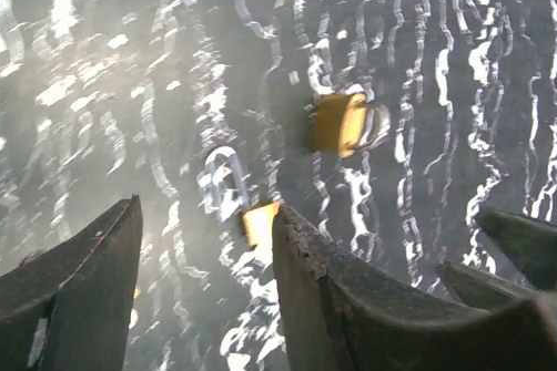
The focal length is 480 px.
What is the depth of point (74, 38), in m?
0.311
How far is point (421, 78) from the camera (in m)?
0.441
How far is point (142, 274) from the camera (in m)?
0.346
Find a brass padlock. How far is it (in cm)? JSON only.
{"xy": [352, 120], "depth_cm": 36.3}
